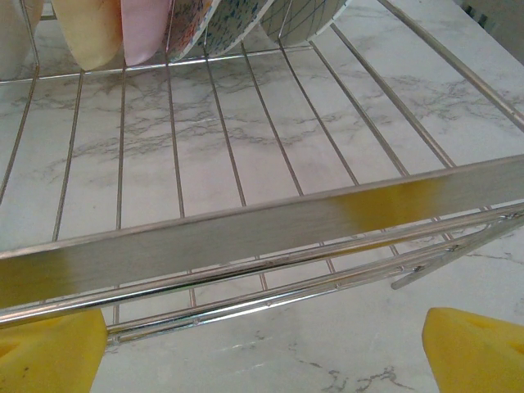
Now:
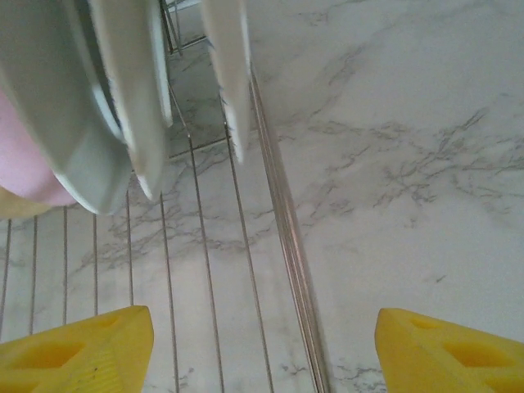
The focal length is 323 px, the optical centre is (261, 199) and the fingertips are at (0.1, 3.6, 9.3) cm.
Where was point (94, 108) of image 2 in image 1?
out of view
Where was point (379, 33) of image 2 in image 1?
[383, 32]
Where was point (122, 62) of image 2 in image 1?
out of view
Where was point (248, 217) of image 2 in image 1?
[290, 122]
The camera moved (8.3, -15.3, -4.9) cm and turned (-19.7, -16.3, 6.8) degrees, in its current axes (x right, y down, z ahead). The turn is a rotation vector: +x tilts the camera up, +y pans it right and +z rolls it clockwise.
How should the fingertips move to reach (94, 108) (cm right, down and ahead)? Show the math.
In image 1: out of view, so can't triangulate
Depth by eye ≈ 13.0 cm
Right of the camera = (x - centre x) * depth / focal length = (94 - 261) * 13.0 / 323 = -6.7 cm
Down from the camera = (y - centre y) * depth / focal length = (108 - 199) * 13.0 / 323 = -3.7 cm
Offset = (right, down, depth) - fingertips = (-6.7, -3.7, 13.0) - (0.1, 3.6, 9.3) = (-6.8, -7.3, 3.7) cm
Between the fingers? no
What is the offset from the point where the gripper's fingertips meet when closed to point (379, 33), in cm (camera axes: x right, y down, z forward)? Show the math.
In image 1: (383, 32)
Lens distortion: small
Without the rotation = (383, 32) rotated by (19.7, 16.3, -6.8) degrees = (534, -242)
Parallax in y = -242 - 33 = -275 px
Pixels from centre = -242 - 199 = -441 px
Depth = (focal length * move down - pixels from centre * move ahead) / parallax = (323 * (-15.3) - (-441) * (-4.9)) / (-275) = (-4941.9 - 2160.9) / (-275) = -7102.8 / (-275) = 25.8 cm
Right of the camera ≈ 9.5 cm
Down from the camera ≈ -13.4 cm
Offset = (right, down, depth) - fingertips = (9.5, -13.4, 25.8) - (0.1, 3.6, 9.3) = (9.4, -17.0, 16.5) cm
Between the fingers? no
